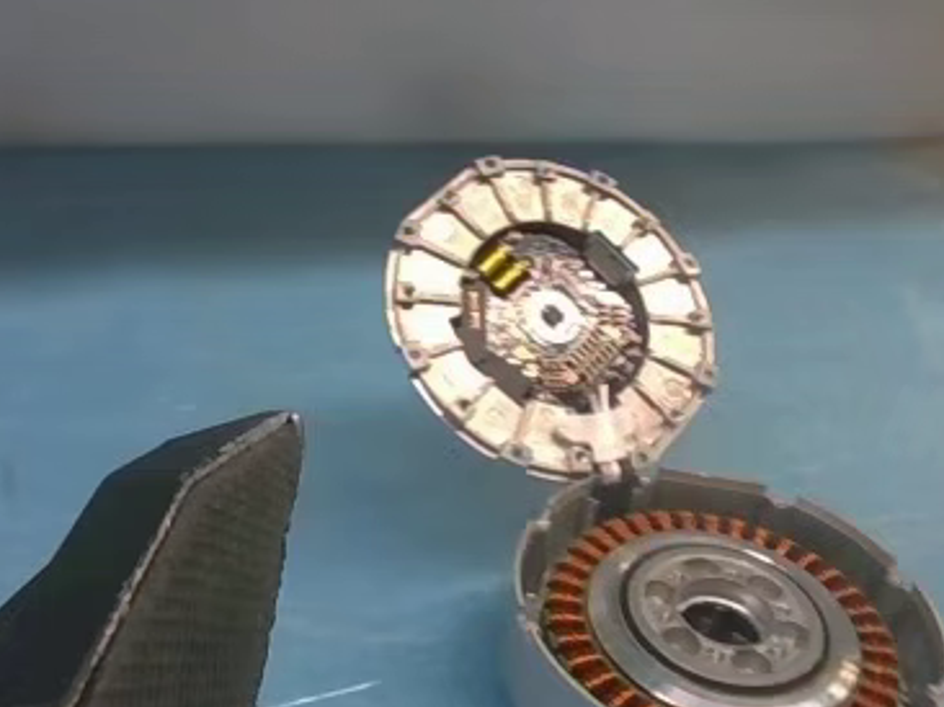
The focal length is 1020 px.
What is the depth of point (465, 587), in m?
0.262
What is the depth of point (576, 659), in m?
0.208
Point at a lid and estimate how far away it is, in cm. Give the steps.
Position in the image: (553, 331)
Edges: (431, 200), (670, 439)
Apparent size = sqrt((670 - 431)^2 + (439 - 200)^2) = 338 px
Physical size: about 9.0 cm
Depth = focal length * physical size / apparent size = 1020 * 9.0 / 338 = 27.2 cm
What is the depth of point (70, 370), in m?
0.329
